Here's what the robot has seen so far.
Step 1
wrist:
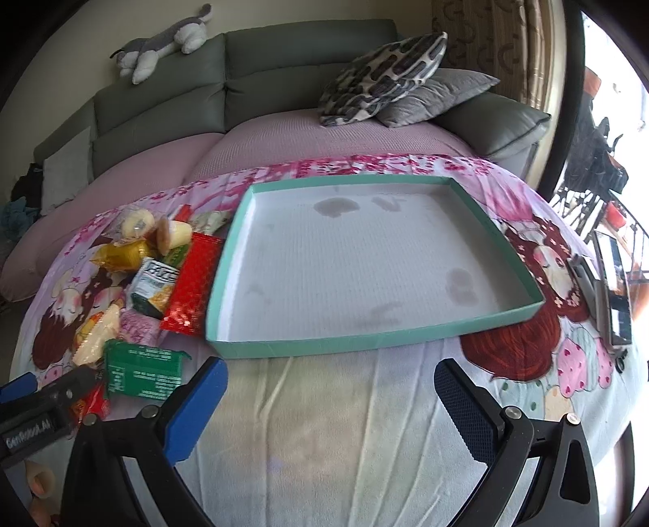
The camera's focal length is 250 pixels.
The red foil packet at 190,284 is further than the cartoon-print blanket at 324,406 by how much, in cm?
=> 4.3
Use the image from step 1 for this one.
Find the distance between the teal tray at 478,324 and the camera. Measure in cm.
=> 17.2
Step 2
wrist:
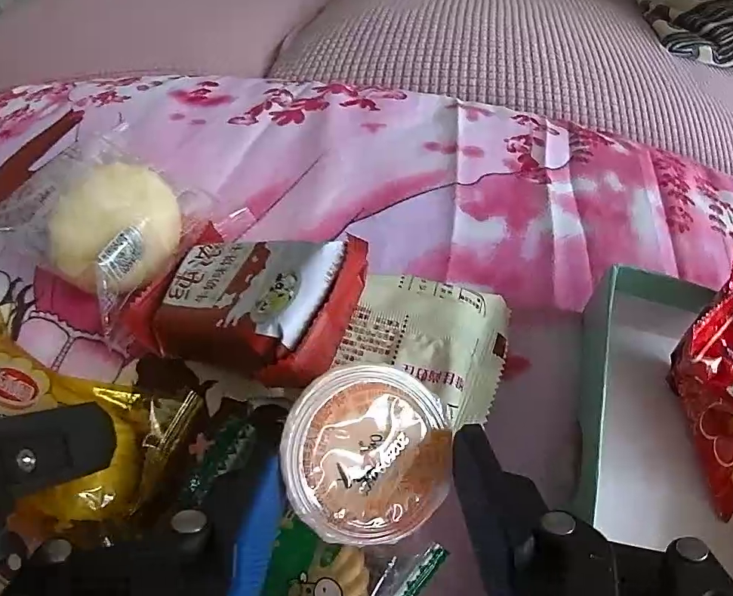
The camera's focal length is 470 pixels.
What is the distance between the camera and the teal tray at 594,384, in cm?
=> 13.2
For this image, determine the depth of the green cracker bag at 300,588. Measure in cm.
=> 10.1
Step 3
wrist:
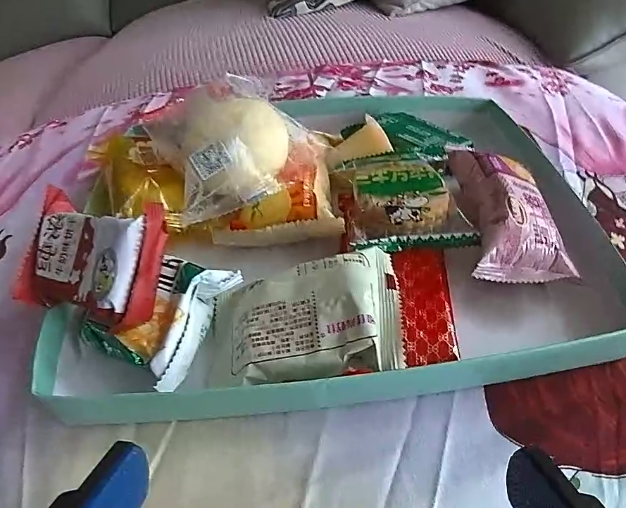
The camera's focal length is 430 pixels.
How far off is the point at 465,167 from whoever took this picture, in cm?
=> 24.1
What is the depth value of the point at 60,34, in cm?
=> 82.1
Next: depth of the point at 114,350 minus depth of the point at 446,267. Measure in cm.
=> -3.3
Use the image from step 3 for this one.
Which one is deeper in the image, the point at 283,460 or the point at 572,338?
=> point at 572,338
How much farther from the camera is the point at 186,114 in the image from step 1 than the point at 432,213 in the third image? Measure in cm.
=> 52.2
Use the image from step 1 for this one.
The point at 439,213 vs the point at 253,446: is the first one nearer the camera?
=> no
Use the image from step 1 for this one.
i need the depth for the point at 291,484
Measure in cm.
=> 12.2
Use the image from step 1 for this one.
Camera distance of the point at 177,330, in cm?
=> 17.6
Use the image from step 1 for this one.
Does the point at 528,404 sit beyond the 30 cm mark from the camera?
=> no
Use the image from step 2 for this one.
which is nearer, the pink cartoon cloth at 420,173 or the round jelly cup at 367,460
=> round jelly cup
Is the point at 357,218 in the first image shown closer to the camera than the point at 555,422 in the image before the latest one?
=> no
